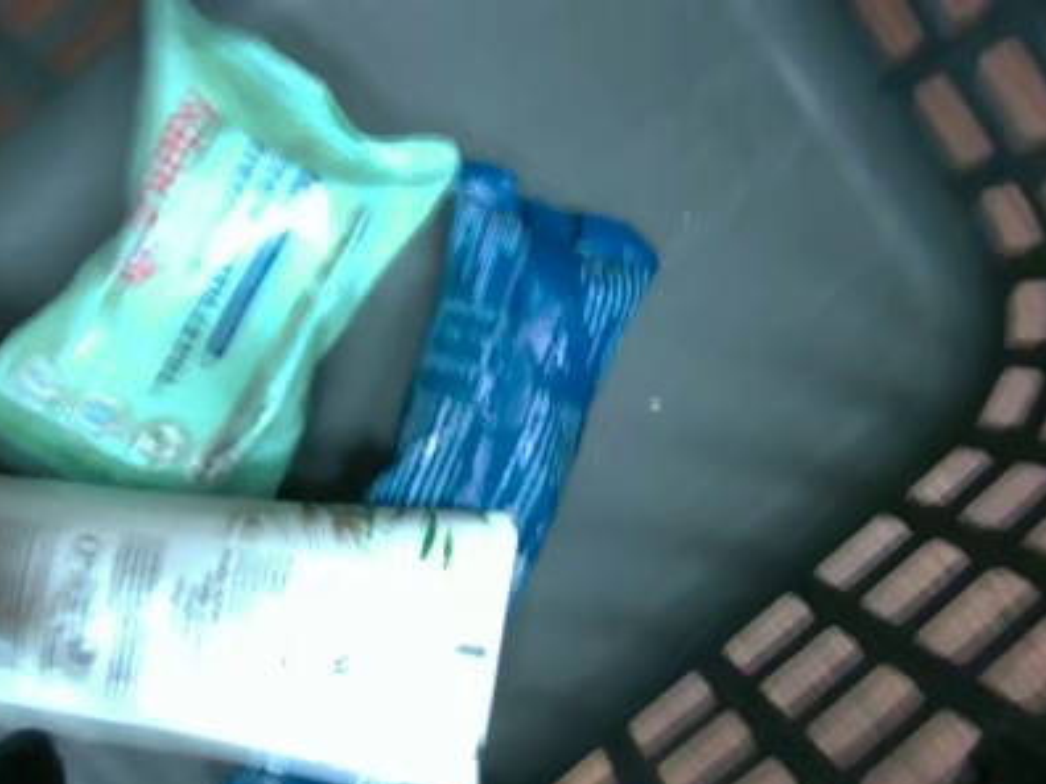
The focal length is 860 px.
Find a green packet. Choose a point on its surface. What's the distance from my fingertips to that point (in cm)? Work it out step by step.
Where the fingertips would meet: pixel (491, 781), depth: about 9.5 cm
Green packet: pixel (141, 392), depth: about 21.1 cm
Forward = object depth - fingertip depth = 21.1 - 9.5 = 11.6 cm
Right of the fingertips: about -8.8 cm
Down from the fingertips: about -5.5 cm
Total distance = sqrt(forward^2 + right^2 + down^2) = sqrt(11.6^2 + (-8.8)^2 + (-5.5)^2) = 15.6 cm
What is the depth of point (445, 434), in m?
0.23
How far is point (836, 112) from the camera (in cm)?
25.1
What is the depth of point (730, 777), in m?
0.22
